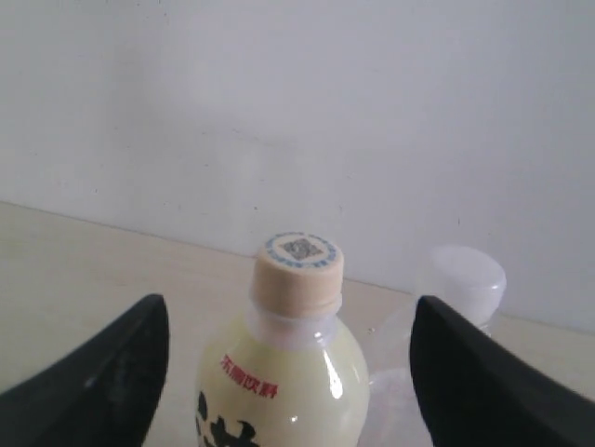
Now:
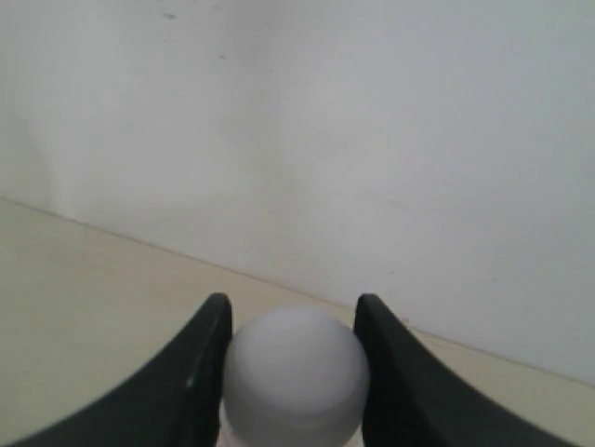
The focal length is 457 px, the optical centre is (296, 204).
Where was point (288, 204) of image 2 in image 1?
[161, 145]
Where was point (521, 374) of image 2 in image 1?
[374, 292]
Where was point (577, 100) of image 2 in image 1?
[411, 38]
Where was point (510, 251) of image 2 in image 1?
[363, 180]
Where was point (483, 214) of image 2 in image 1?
[340, 146]
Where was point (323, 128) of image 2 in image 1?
[194, 63]
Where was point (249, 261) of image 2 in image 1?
[121, 208]
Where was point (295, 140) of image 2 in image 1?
[165, 76]
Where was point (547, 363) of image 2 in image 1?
[395, 281]
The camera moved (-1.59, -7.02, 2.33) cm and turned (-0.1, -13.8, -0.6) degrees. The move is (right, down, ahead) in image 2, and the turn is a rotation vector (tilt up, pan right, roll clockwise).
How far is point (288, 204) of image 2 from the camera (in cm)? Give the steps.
In image 1: (161, 145)
Lens distortion: small
Corrected for the turn = (161, 145) rotated by (0.1, 13.8, 0.6) degrees = (275, 146)
Shift in y = 146 - 204 = -58 px
Pixels from centre = 146 - 204 = -58 px
Depth = (focal length · move down - pixels from centre · move ahead) / shift = (457 · (-7.02) - (-58) · 2.33) / (-58) = (-3208.14 - (-135.14)) / (-58) = -3073 / (-58) = 53.0 cm
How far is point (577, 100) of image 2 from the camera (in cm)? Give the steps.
In image 1: (411, 38)
Lens distortion: small
Corrected for the turn = (411, 38) rotated by (0.1, 13.8, 0.6) degrees = (540, 23)
Shift in y = 23 - 100 = -77 px
Pixels from centre = 23 - 204 = -181 px
Depth = (focal length · move down - pixels from centre · move ahead) / shift = (457 · (-7.02) - (-181) · 2.33) / (-77) = (-3208.14 - (-421.73)) / (-77) = -2786.41 / (-77) = 36.2 cm
